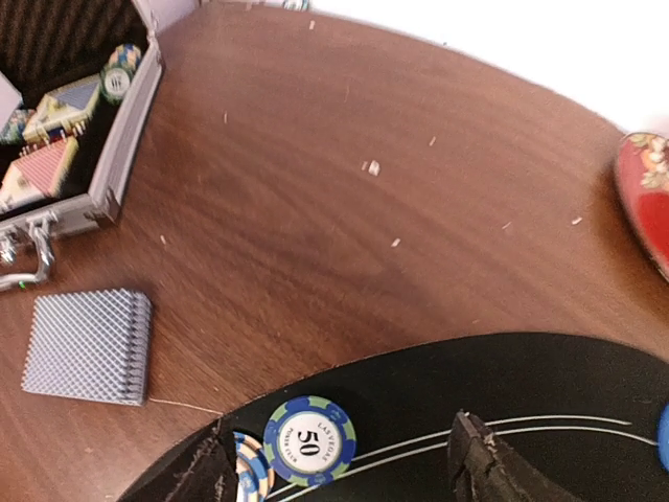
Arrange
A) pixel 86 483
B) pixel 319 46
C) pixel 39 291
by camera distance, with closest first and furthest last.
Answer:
pixel 86 483
pixel 39 291
pixel 319 46

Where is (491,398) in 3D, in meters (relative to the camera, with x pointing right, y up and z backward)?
(0.073, -0.072, -0.149)

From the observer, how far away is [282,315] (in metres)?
0.18

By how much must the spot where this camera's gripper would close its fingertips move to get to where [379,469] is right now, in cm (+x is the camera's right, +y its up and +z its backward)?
(1.7, -4.5, -4.7)

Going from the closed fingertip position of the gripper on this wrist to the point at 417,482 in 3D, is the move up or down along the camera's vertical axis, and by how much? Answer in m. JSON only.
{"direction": "down", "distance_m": 0.052}

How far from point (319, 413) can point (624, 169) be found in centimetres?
25.2

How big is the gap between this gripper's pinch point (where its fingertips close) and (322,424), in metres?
0.05

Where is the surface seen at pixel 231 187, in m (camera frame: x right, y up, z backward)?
(-0.070, 0.039, -0.220)

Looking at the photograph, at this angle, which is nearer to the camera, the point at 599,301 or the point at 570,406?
the point at 570,406

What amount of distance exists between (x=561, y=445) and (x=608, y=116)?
28.0 centimetres

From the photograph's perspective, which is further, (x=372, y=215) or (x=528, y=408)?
(x=372, y=215)

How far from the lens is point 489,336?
0.16 m

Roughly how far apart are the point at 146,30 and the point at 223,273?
10.90 inches

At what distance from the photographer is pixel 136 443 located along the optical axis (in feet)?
0.48

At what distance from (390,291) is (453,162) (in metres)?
0.10

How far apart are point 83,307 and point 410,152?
227 millimetres

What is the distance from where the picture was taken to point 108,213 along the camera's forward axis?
205 millimetres

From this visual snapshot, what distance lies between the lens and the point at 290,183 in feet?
0.72

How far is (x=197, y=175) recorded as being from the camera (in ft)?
0.75

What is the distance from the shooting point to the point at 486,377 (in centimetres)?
15.5

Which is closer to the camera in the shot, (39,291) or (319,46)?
(39,291)

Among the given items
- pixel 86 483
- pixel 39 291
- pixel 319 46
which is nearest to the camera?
pixel 86 483

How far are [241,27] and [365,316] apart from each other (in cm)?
34.1

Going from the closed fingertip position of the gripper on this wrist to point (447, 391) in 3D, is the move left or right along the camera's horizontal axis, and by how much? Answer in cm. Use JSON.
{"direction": "right", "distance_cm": 4.9}

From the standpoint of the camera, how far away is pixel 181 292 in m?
0.19

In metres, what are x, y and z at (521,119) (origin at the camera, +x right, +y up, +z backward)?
(0.141, 0.100, -0.239)

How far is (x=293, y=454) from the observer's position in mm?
132
